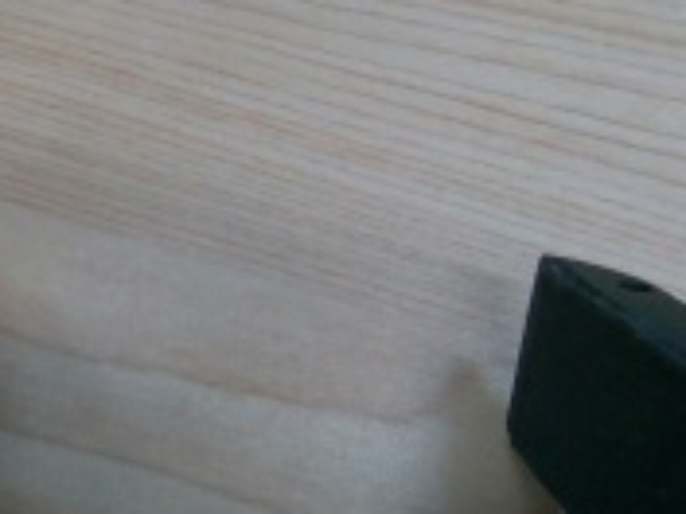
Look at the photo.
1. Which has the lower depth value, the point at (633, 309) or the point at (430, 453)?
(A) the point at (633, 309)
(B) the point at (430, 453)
A
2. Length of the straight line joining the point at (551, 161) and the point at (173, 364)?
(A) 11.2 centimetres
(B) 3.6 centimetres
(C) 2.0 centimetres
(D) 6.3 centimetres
D
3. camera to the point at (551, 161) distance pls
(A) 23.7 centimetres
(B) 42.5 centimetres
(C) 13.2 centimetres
C
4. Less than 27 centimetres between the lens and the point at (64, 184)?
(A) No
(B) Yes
B
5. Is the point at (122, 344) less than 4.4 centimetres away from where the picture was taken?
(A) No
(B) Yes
A
